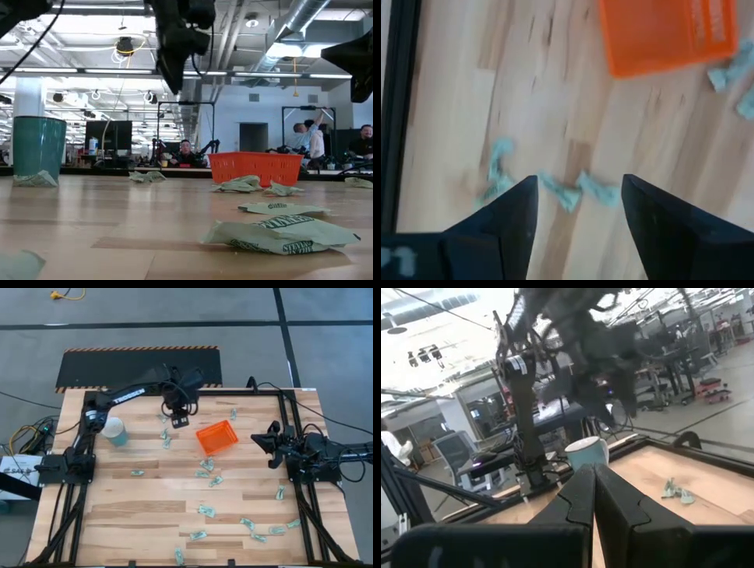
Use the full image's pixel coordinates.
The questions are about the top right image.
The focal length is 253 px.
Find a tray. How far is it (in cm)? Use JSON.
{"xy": [668, 32], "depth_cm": 26.8}
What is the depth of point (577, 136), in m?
0.295
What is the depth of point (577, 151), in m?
0.298
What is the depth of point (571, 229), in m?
0.316
